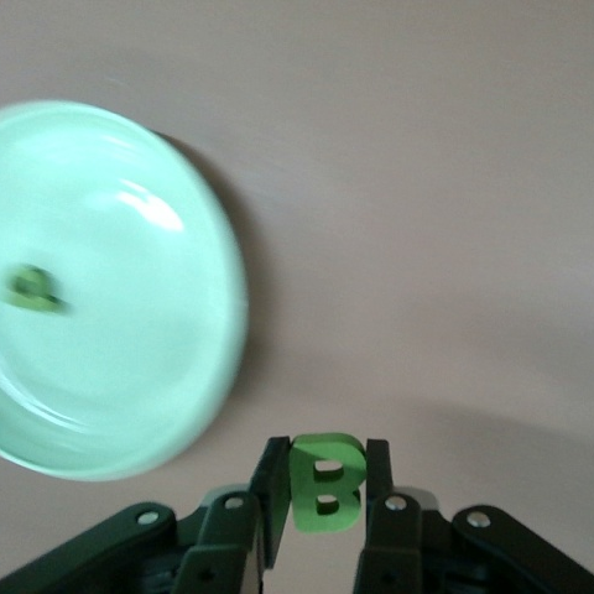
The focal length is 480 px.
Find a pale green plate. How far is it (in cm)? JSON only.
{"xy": [100, 284], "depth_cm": 26.9}
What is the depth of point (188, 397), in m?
0.26
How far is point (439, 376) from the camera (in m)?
0.25
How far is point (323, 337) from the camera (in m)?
0.26
